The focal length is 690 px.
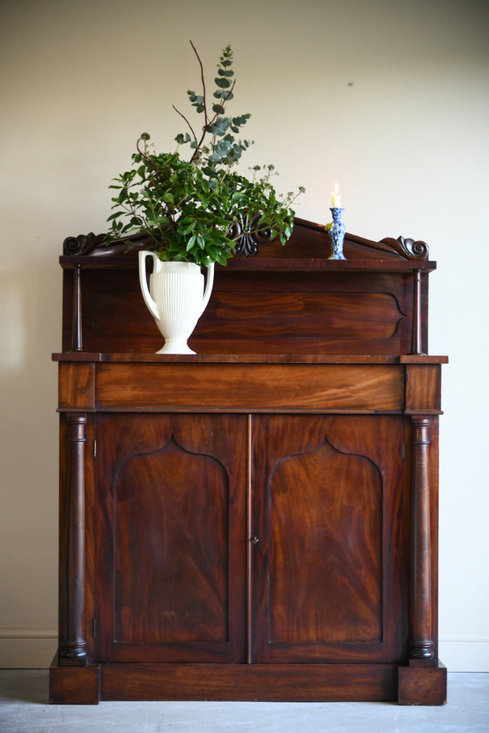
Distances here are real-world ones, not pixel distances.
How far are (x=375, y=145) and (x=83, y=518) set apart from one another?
5.67 ft

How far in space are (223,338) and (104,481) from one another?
2.31 ft

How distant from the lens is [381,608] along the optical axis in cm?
213

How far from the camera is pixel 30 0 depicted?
8.59 feet

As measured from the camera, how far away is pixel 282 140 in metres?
2.63

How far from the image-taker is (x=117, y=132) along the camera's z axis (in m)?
2.63

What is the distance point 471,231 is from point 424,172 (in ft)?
0.95

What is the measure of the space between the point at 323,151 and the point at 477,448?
127 centimetres

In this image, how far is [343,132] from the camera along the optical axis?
2641mm

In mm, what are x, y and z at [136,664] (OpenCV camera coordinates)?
(-331, 918, 2127)

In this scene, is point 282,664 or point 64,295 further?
point 64,295

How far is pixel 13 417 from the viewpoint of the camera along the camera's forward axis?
2.62 m

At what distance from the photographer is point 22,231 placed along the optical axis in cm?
262

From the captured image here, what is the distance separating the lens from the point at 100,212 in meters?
2.62

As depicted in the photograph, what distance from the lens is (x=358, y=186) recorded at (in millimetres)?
2637

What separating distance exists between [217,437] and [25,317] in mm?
974

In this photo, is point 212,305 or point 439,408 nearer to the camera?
point 439,408

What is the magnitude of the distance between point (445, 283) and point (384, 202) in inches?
15.3

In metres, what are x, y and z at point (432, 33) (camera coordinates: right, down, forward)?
(0.72, -1.27, 2.64)

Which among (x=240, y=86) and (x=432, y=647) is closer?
(x=432, y=647)

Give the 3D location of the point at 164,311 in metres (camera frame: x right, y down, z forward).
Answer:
(-0.26, -0.17, 2.20)
